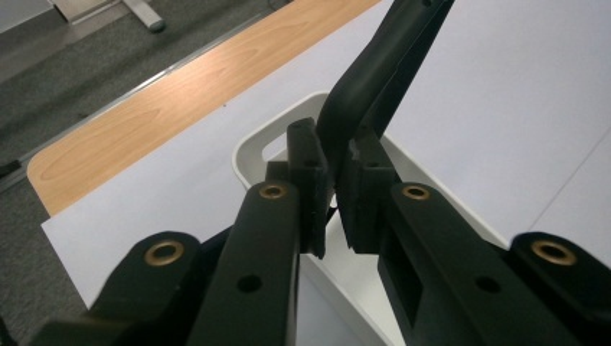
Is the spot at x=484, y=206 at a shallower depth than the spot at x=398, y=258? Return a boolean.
false
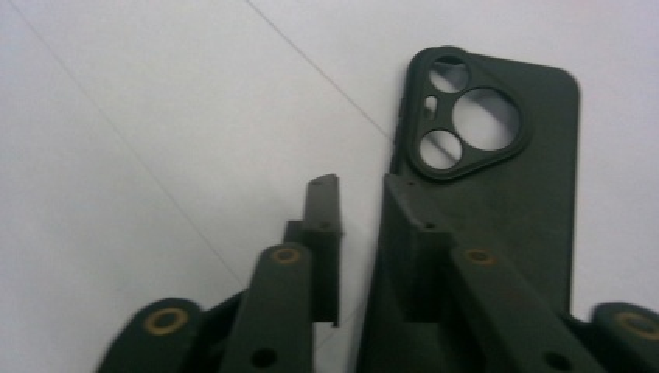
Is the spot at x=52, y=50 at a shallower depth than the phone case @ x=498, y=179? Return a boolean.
false
